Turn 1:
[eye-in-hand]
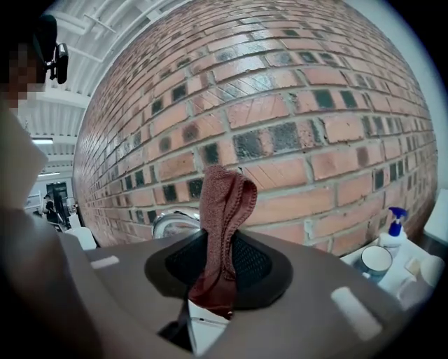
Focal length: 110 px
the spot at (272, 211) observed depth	180 mm
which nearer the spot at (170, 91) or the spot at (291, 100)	The spot at (291, 100)
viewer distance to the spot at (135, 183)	283 mm
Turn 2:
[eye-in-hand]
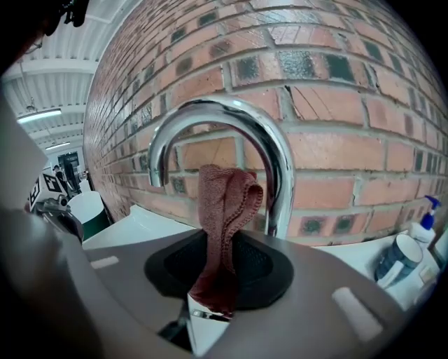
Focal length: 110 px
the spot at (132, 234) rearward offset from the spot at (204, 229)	196 mm
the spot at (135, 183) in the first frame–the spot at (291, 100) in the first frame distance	459 mm
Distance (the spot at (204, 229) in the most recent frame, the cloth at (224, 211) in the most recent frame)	26 mm
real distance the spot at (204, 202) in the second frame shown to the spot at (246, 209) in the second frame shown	39 mm
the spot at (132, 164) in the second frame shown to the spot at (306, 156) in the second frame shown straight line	462 mm
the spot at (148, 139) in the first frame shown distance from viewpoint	250 mm
